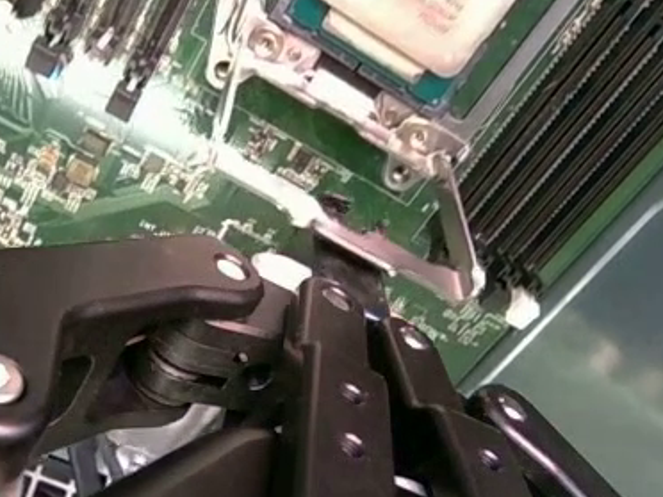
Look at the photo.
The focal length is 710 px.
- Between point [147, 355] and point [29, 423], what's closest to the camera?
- point [29, 423]
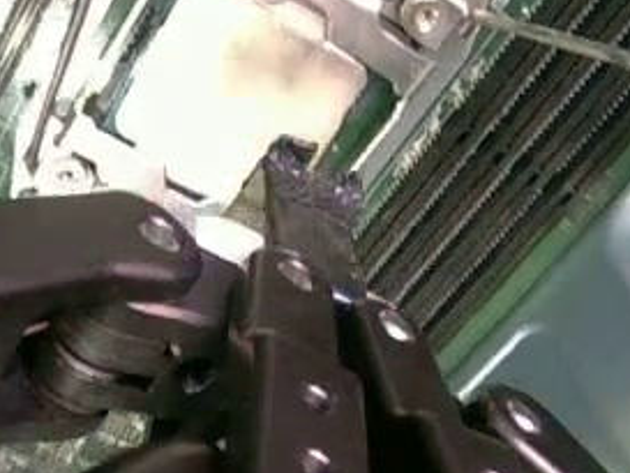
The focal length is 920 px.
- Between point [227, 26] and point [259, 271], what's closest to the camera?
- point [259, 271]
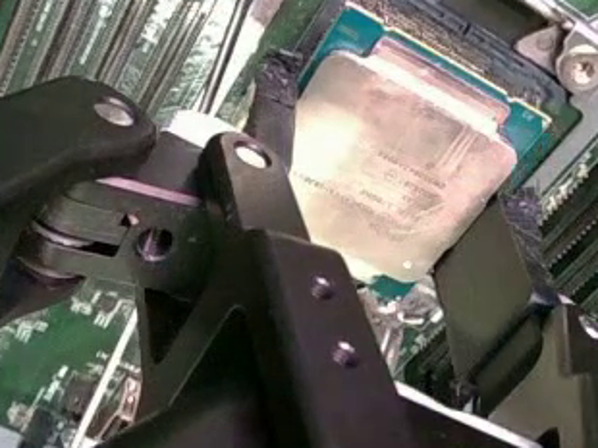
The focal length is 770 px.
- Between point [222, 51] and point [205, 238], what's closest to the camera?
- point [205, 238]
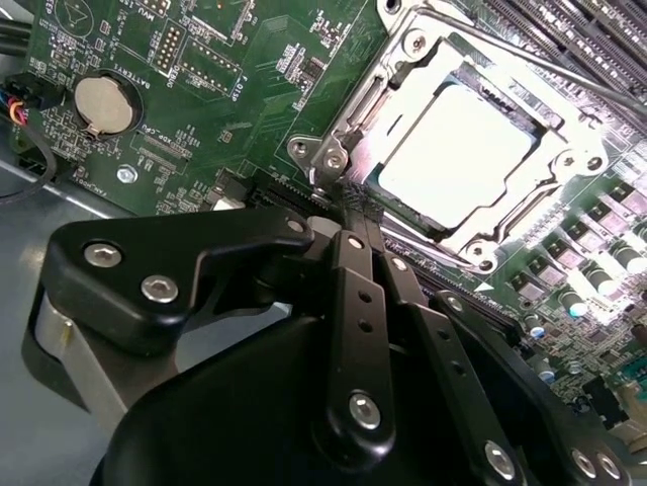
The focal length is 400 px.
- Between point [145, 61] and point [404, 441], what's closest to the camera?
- point [404, 441]
